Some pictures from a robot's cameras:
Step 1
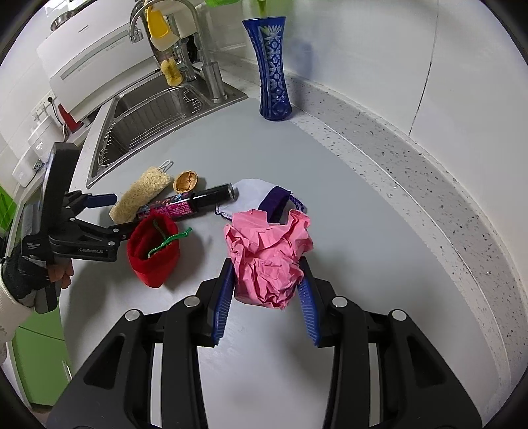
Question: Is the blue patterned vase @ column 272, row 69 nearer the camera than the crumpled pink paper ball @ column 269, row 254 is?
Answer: no

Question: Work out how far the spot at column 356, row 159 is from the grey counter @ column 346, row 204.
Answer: 3.2 inches

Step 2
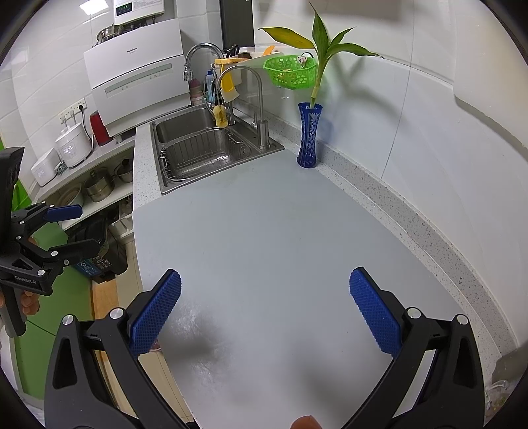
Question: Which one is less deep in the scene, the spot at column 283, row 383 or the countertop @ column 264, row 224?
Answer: the spot at column 283, row 383

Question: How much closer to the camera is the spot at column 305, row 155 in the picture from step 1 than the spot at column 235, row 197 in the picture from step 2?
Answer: 8.6 inches

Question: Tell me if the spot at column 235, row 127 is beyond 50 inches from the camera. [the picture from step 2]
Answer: no

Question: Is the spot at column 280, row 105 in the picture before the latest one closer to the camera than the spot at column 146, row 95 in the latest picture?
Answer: yes

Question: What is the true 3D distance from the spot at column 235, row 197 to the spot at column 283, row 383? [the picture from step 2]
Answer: 15.8 inches

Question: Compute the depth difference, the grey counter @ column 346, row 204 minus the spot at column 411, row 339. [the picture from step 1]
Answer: 6.6 inches

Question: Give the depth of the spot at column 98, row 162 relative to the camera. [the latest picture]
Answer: 35.2 inches

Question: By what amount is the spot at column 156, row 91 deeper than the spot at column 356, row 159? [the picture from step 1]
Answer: 20.4 inches

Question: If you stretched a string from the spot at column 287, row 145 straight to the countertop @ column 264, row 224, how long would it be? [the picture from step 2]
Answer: 13.4 inches

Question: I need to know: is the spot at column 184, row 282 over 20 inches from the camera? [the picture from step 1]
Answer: no

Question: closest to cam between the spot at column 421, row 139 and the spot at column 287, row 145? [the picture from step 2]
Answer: the spot at column 421, row 139

